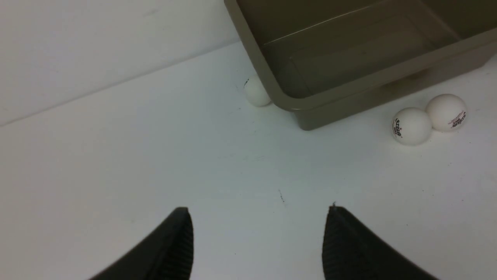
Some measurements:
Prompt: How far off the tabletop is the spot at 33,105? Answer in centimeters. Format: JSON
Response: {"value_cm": 1.5}

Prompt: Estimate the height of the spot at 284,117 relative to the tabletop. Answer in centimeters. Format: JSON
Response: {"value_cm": 0.0}

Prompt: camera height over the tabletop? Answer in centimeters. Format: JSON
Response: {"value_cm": 35.4}

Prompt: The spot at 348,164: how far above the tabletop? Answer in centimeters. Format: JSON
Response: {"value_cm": 0.0}

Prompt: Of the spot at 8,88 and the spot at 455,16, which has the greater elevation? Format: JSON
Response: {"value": "spot at 8,88"}

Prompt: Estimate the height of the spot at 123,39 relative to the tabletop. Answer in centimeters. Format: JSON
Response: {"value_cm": 6.8}

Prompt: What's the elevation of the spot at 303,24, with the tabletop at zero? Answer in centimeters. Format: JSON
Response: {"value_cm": 1.5}

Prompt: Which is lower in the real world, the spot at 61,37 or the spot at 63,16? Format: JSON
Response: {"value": "spot at 61,37"}

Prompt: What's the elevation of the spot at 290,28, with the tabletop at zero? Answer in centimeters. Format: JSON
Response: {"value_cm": 1.7}

